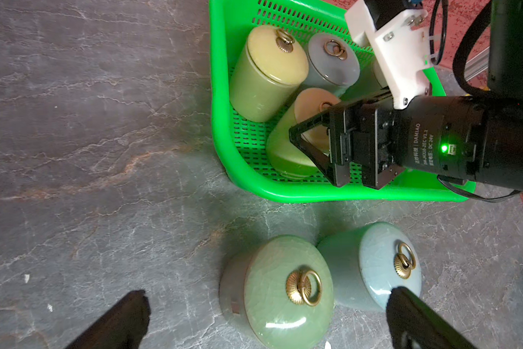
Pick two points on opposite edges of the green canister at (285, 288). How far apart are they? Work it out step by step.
Real span ~ 7.7 cm
Edge pixels: (253, 330), (316, 248)
Apparent span = sqrt((316 - 253)**2 + (330 - 248)**2) = 103 px
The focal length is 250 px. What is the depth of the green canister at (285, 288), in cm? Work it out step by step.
Depth = focal length * real span / apparent span = 250 * 7.7 / 103 = 18.7 cm
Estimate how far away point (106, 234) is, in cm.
23.2
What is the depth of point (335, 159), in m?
0.21
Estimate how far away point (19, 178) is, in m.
0.22
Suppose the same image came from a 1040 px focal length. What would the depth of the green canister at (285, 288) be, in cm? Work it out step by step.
Depth = focal length * real span / apparent span = 1040 * 7.7 / 103 = 77.7 cm
